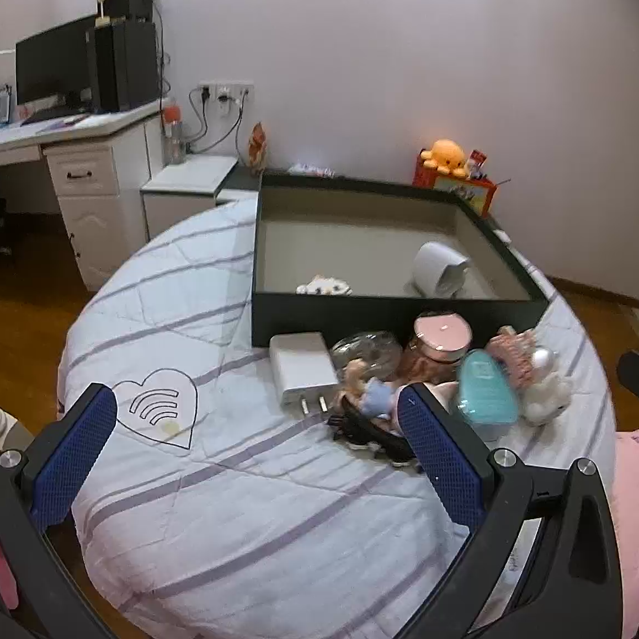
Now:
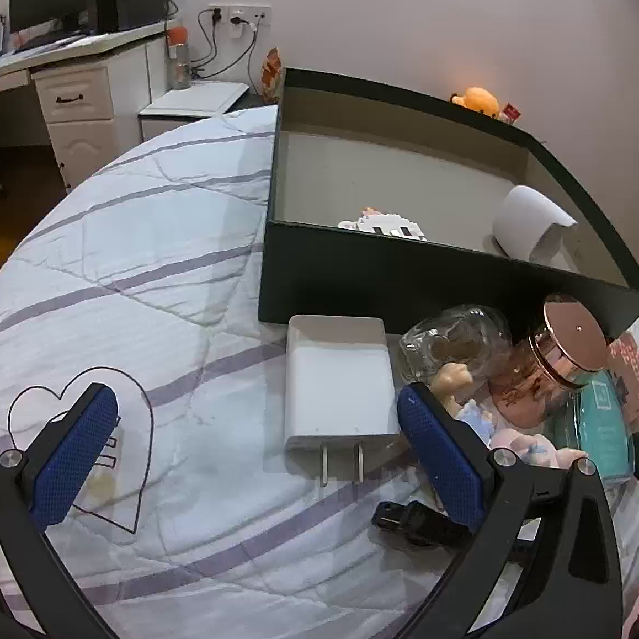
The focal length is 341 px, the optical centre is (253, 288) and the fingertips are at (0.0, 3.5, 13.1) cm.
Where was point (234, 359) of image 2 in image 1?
[238, 361]
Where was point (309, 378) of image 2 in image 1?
[286, 364]
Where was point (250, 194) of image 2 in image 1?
[242, 269]
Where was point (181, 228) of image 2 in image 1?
[201, 292]
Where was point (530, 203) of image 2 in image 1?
[432, 254]
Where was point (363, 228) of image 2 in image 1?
[310, 289]
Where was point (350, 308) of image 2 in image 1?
[308, 330]
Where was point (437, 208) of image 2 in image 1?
[370, 267]
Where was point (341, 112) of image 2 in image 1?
[305, 203]
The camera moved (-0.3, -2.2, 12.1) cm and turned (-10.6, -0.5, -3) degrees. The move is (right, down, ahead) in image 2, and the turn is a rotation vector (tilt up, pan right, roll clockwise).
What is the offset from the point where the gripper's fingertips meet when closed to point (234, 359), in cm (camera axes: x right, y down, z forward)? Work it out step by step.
Same point in image 1: (238, 361)
Lens distortion: small
Corrected for the turn = (238, 361) rotated by (10.6, 0.5, 3) degrees = (239, 296)
Parallax in y = 296 - 359 = -63 px
Pixels from centre = 296 - 288 = 8 px
Depth = (focal length · move down - pixels from centre · move ahead) / parallax = (341 · (-2.2) - 8 · 12.1) / (-63) = (-750.2 - 96.8) / (-63) = -847 / (-63) = 13.4 cm
Right of the camera = (x - centre x) · depth / focal length = (234 - 253) · 13.4 / 341 = -0.7 cm
Down from the camera = (y - centre y) · depth / focal length = (359 - 288) · 13.4 / 341 = 2.8 cm
From the fingertips = (right, down, depth) - fingertips = (-0.7, 2.8, 13.4) - (0.0, 3.5, 13.1) = (-0.7, -0.7, 0.3) cm
Is that point where the fingertips would close? maybe
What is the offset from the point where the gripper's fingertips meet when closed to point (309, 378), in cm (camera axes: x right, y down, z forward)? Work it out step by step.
Same point in image 1: (286, 364)
Lens distortion: small
Corrected for the turn = (286, 364) rotated by (10.6, 0.5, 3) degrees = (286, 301)
Parallax in y = 301 - 378 = -77 px
Pixels from centre = 301 - 288 = 13 px
Depth = (focal length · move down - pixels from centre · move ahead) / parallax = (341 · (-2.2) - 13 · 12.1) / (-77) = (-750.2 - 157.3) / (-77) = -907.5 / (-77) = 11.8 cm
Right of the camera = (x - centre x) · depth / focal length = (309 - 253) · 11.8 / 341 = 1.9 cm
Down from the camera = (y - centre y) · depth / focal length = (378 - 288) · 11.8 / 341 = 3.1 cm
From the fingertips = (right, down, depth) - fingertips = (1.9, 3.1, 11.8) - (0.0, 3.5, 13.1) = (1.9, -0.4, -1.3) cm
Is that point where the fingertips would close? yes
